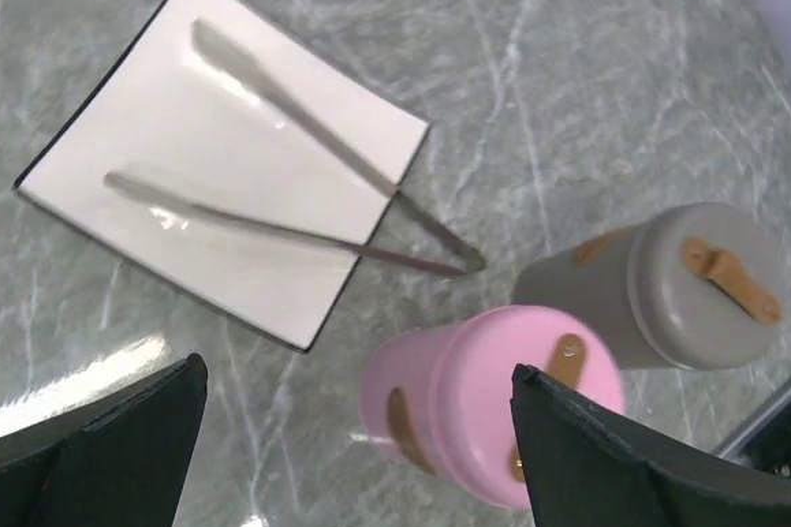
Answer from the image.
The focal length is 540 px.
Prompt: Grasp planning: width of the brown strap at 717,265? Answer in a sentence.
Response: I'd say 0.020 meters.

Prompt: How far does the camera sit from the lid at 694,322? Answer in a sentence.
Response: Its depth is about 0.318 meters.

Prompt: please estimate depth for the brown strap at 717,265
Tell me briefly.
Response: Estimated at 0.311 meters.

